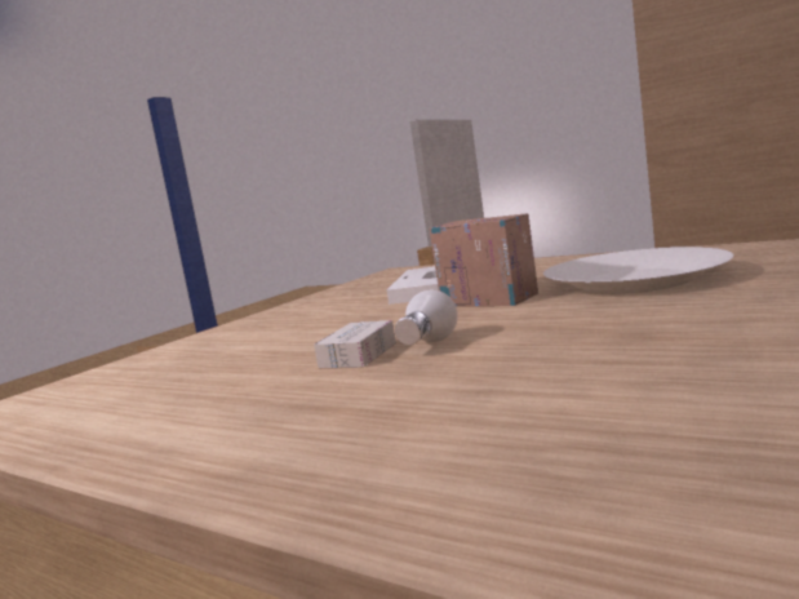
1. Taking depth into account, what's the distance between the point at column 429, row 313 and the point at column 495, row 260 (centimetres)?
16.7
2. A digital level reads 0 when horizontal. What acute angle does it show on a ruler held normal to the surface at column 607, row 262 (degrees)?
65
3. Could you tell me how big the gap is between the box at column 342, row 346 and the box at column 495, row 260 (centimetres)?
15.3
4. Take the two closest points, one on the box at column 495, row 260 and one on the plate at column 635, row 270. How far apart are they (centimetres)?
0.8
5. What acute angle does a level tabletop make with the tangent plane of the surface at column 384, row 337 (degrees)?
90
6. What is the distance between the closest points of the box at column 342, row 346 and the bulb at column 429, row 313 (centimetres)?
1.5
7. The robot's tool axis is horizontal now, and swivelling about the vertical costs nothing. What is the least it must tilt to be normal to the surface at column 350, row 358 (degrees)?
0
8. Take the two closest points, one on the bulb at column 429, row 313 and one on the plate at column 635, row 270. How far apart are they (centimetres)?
15.2
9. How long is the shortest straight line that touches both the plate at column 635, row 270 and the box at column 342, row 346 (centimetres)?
20.5
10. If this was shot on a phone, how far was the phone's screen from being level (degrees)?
80
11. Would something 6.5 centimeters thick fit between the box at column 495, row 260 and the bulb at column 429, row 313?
yes
